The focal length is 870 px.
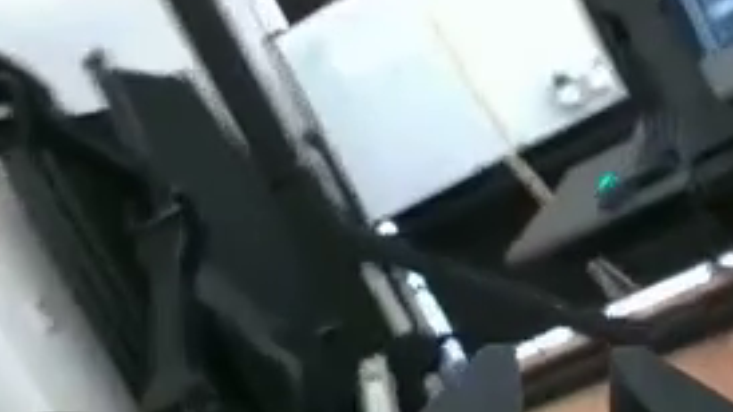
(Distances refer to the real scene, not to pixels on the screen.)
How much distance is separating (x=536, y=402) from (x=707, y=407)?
2.478 feet

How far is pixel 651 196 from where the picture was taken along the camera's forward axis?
113.7 cm

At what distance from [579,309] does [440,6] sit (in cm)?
291.6

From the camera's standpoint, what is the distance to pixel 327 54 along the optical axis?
3748mm

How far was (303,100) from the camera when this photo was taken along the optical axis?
3840 millimetres

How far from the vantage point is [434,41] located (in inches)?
141.41

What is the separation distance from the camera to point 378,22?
365.0cm

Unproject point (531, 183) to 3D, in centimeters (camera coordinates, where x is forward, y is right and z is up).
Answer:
(359.9, 69.9, 9.5)

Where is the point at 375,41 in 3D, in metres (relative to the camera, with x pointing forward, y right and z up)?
(3.667, 0.053, 0.682)

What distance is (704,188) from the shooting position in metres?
0.69

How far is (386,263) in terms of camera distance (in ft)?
2.66

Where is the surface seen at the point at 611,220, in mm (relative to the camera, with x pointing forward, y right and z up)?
(1156, 337, -20)

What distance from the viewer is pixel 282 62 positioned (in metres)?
3.84

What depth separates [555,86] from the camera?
11.406ft
